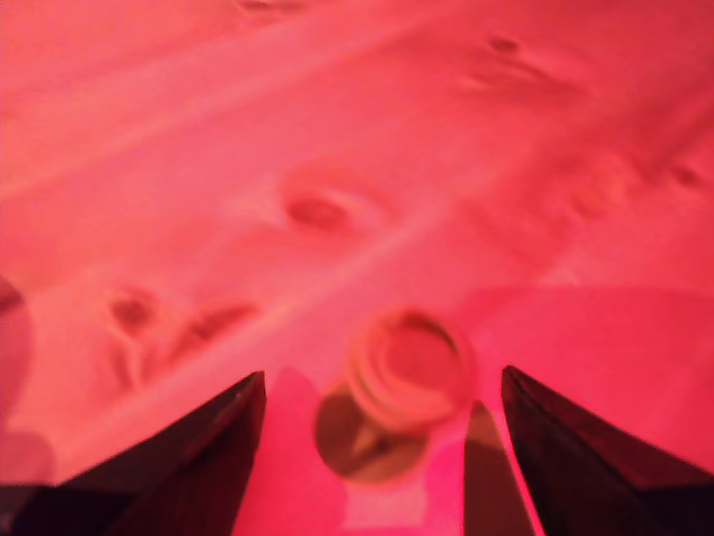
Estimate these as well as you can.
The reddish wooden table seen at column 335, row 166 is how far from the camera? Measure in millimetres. 199 millimetres.
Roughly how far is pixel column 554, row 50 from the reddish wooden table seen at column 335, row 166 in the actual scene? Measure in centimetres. 14.7 centimetres.
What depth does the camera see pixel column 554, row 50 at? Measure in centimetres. 26.5 centimetres.
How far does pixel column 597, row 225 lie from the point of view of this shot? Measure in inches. 7.4 inches.
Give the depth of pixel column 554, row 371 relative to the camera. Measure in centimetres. 15.0 centimetres.
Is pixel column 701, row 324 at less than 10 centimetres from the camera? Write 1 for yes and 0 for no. 0
